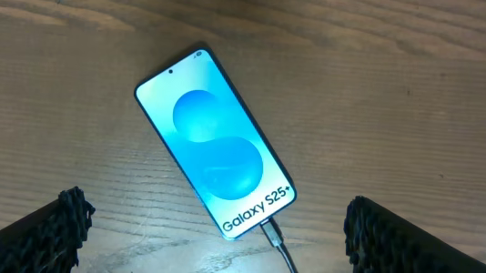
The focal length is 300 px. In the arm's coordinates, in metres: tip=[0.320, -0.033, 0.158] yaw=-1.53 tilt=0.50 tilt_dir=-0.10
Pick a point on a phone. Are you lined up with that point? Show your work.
Phone: at (215, 150)
Spot straight below the gripper: (200, 156)
Error right in the picture ≈ 0.011 m
Error up in the picture ≈ 0.006 m
Picture right, in the arm's axes = (cos(yaw), sin(yaw)) = (cos(-1.53), sin(-1.53)) = (0.041, -0.999)
Picture up, in the arm's axes = (-sin(yaw), cos(yaw)) = (0.999, 0.041)
Move = error right · picture right + error up · picture up = 0.011 · (0.041, -0.999) + 0.006 · (0.999, 0.041) = (0.006, -0.011) m
Goal = tip + move = (0.320, -0.033) + (0.006, -0.011) = (0.326, -0.044) m
Distance to move = √(0.006² + (-0.011)²) = 0.013 m
Lined up (within 0.02 m)? 0.013 < 0.02, so yes
